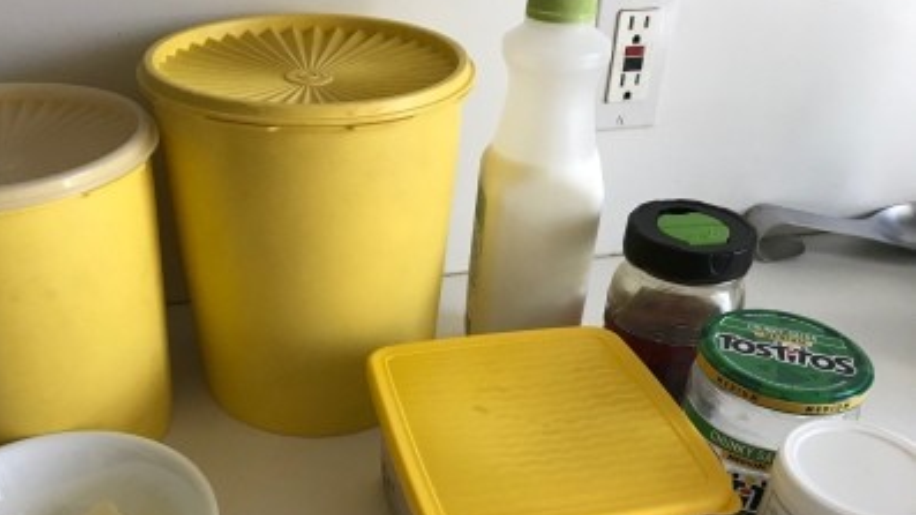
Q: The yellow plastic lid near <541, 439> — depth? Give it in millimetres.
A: approx. 721 millimetres
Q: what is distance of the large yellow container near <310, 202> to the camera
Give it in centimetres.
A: approx. 74.6 centimetres
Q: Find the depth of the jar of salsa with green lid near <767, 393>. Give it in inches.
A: approx. 27.8 inches
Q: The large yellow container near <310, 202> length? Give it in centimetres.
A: approx. 22.5 centimetres
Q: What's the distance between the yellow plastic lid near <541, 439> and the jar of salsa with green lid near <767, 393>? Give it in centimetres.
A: approx. 11.3 centimetres
